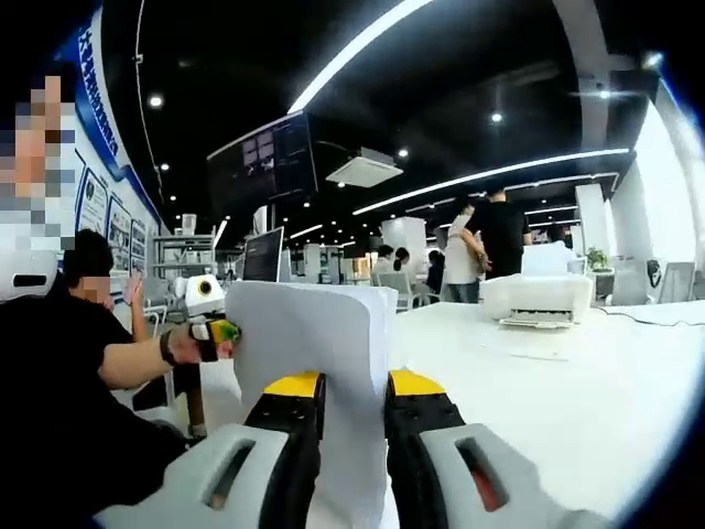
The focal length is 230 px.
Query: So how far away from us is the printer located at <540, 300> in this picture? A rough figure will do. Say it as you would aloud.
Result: two feet
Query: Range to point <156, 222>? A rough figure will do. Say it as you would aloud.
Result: twelve feet
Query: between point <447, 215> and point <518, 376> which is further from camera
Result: point <447, 215>
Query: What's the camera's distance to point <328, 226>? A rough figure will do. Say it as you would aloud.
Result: eighteen feet
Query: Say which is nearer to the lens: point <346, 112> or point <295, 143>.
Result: point <295, 143>
